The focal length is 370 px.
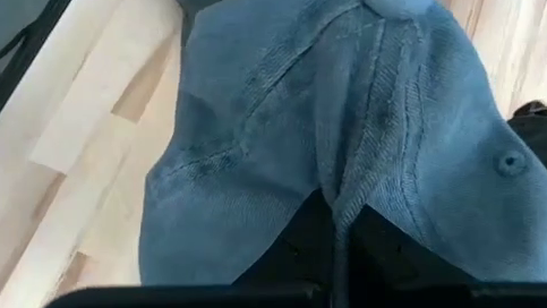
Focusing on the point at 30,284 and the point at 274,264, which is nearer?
the point at 274,264

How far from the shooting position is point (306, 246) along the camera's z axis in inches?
2.76

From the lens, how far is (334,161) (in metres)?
0.096

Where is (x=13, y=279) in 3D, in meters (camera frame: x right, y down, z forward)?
(-0.231, 0.111, 0.344)

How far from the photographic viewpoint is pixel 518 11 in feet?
1.192

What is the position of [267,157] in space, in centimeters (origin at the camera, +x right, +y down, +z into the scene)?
(-0.1, 0.1, 10.9)

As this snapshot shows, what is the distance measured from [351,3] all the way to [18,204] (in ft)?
1.235

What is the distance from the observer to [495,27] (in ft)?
1.184

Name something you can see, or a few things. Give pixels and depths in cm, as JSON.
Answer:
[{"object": "grey-blue cap", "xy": [386, 131], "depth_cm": 9.5}]

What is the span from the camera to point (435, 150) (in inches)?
3.92

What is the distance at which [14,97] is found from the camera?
15.17 inches

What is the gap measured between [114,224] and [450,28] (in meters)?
0.331

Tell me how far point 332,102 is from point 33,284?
1.173 ft

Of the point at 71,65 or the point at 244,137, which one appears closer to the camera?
the point at 244,137

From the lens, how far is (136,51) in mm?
387

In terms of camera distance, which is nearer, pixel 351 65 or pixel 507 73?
pixel 351 65

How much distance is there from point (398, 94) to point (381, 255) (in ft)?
0.161

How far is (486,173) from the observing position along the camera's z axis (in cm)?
10.4
